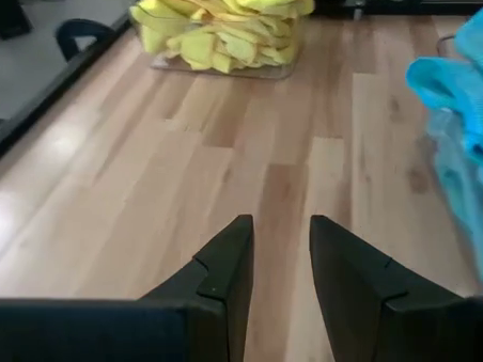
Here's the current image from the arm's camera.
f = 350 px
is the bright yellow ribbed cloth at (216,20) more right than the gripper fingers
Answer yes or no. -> No
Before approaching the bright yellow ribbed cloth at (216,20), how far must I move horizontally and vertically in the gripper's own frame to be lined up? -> Left by 2.4 inches; up by 3.5 inches
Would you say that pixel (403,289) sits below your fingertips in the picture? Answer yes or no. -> Yes
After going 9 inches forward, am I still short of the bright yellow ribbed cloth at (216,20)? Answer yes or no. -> Yes
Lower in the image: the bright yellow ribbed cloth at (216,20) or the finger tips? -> The finger tips
